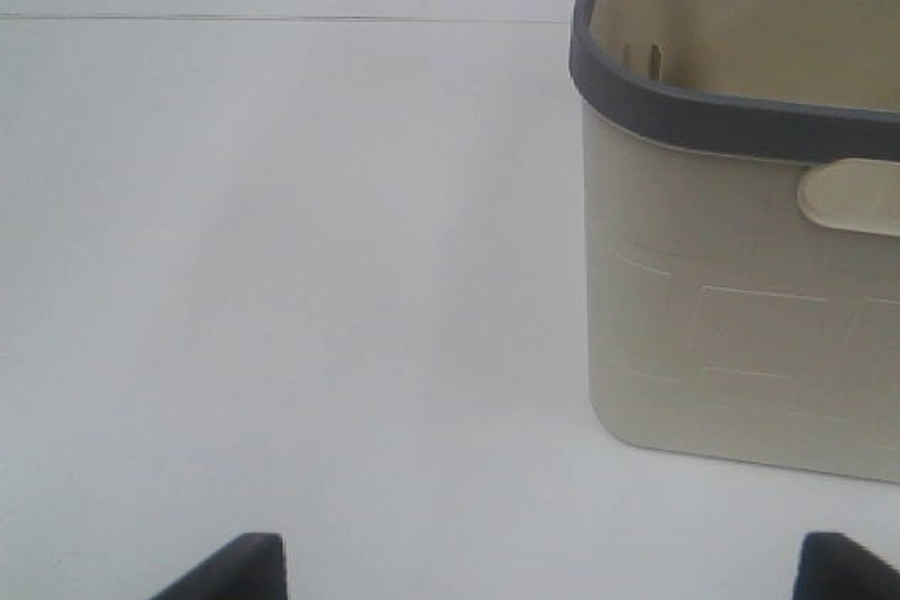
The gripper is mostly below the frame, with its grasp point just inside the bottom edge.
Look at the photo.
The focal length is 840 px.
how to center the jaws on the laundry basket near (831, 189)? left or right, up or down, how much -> About 0.096 meters right and 0.031 meters up.
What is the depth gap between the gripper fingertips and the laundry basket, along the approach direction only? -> 0.168 meters along the approach axis.
